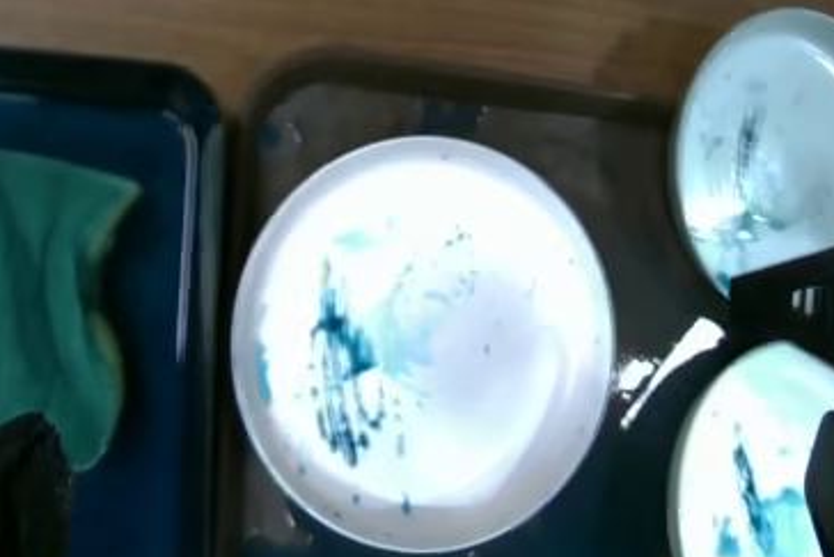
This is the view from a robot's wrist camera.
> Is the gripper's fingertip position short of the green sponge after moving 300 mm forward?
nope
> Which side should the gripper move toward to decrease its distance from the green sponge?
left
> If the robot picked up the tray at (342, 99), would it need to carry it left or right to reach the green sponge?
left
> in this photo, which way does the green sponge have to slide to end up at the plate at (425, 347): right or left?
right
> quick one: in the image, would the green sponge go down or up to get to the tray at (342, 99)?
up
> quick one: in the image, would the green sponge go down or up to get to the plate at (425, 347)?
down
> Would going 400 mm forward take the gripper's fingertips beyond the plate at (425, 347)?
yep
